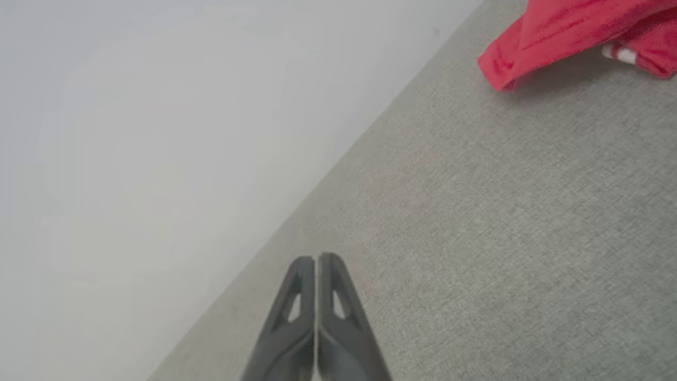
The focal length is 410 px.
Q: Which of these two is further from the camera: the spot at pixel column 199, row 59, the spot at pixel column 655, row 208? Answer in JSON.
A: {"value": "spot at pixel column 199, row 59"}
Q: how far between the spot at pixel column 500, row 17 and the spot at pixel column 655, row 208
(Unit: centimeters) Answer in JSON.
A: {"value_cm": 22.5}
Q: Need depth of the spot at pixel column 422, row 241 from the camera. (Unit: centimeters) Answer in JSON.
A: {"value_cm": 25.3}
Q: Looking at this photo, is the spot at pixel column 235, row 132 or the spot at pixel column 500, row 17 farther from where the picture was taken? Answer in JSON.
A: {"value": "spot at pixel column 235, row 132"}
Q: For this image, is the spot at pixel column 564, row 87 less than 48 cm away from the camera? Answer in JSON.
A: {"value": true}
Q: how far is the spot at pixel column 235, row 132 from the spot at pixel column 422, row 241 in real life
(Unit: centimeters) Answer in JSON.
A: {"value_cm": 36.3}
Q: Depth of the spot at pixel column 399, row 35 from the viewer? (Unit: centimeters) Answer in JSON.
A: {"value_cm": 54.6}
